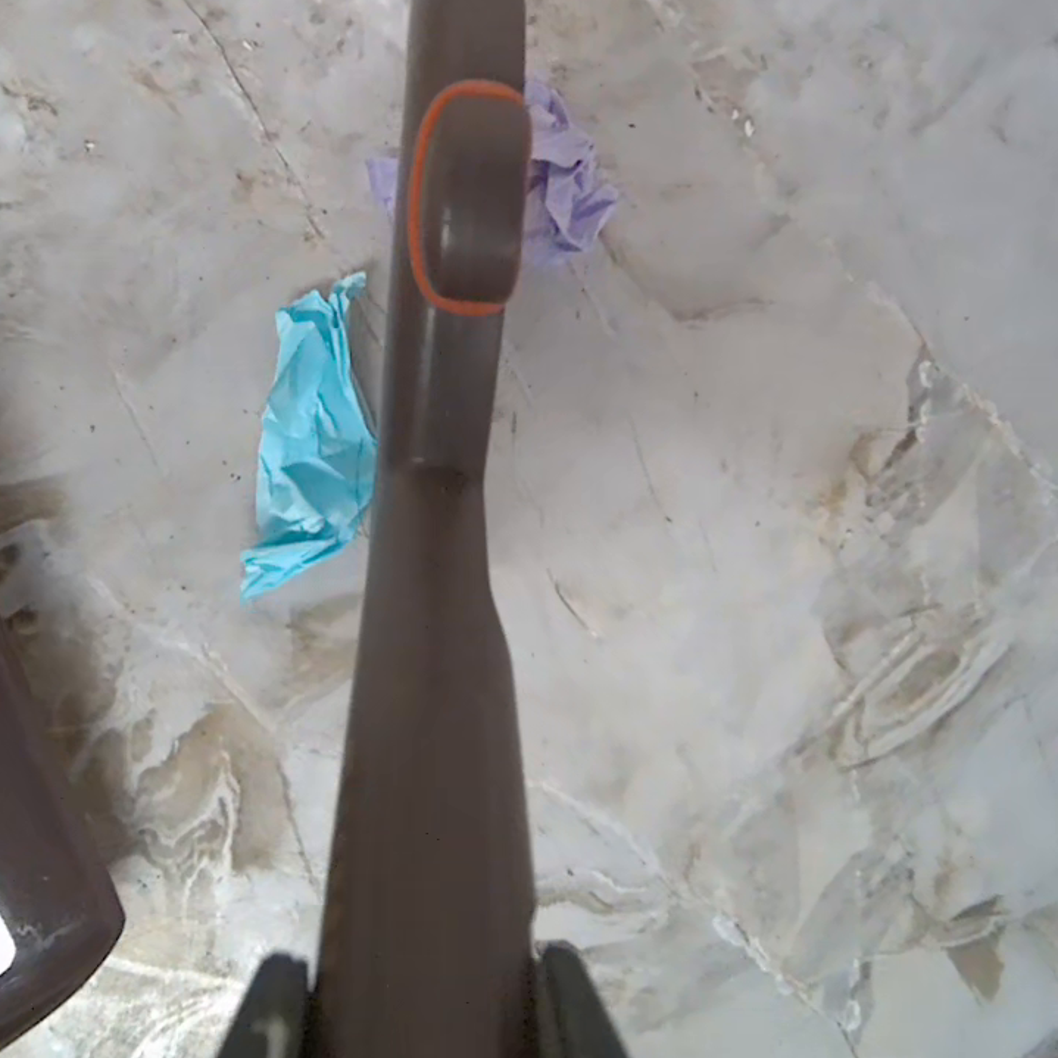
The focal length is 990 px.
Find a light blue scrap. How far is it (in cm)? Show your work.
Position in the image: (317, 461)
Opposite edges: (302, 571), (342, 280)
Size in the image = sqrt((342 - 302)**2 + (571 - 280)**2) = 294 px
Actual size ~ 7.8 cm
Distance from the camera = focal length * actual size / size in the image = 990 * 7.8 / 294 = 26.3 cm
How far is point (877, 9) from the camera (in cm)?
33.0
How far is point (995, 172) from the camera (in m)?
0.334
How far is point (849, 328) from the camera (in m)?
0.320
